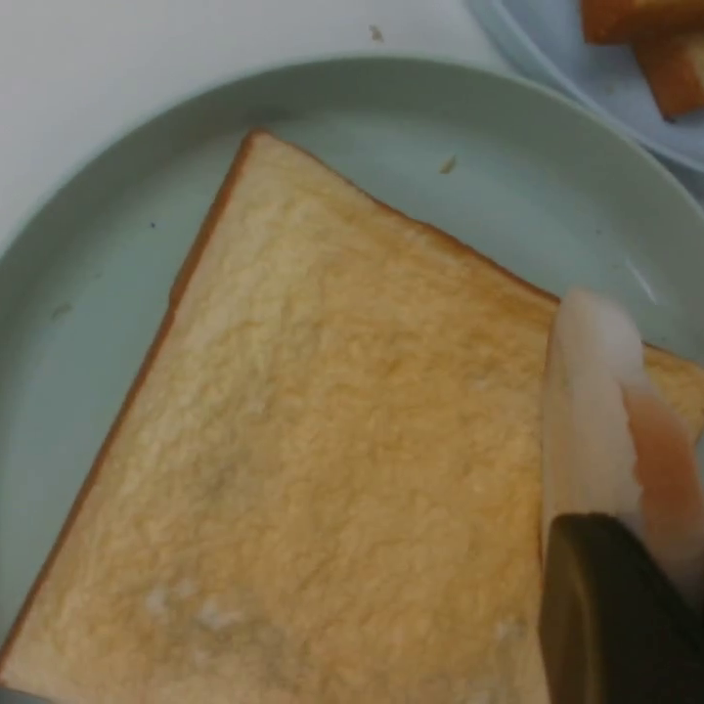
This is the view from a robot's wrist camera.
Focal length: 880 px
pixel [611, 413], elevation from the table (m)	0.09
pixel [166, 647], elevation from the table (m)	0.02
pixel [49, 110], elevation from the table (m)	0.00
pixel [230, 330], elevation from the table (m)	0.02
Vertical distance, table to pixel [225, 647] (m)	0.02
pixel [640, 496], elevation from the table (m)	0.10
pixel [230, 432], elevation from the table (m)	0.02
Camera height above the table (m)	0.19
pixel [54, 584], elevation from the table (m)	0.02
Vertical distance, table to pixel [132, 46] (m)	0.00
